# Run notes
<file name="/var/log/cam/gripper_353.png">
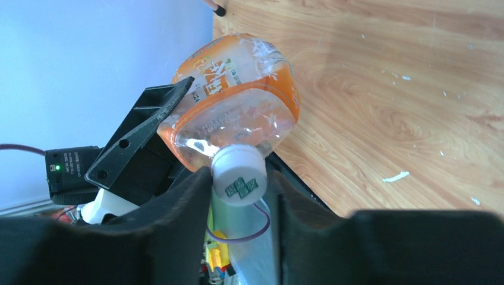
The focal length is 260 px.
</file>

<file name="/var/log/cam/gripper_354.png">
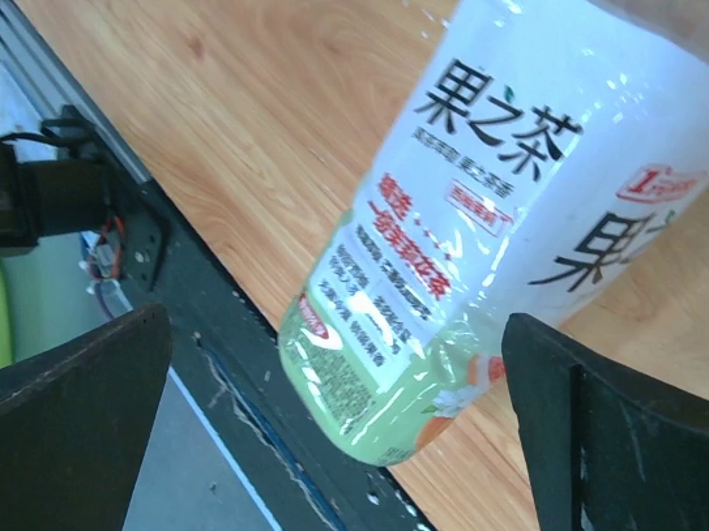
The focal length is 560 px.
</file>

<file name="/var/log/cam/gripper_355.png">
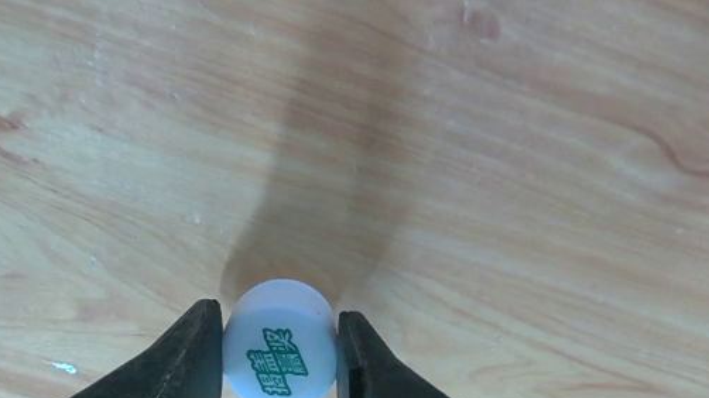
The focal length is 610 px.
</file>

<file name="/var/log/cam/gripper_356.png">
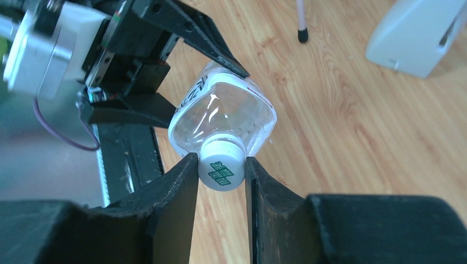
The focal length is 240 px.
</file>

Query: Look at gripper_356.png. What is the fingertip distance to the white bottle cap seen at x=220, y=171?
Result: 0.012 m
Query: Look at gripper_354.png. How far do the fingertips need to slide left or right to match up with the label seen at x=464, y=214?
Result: right: 0.036 m
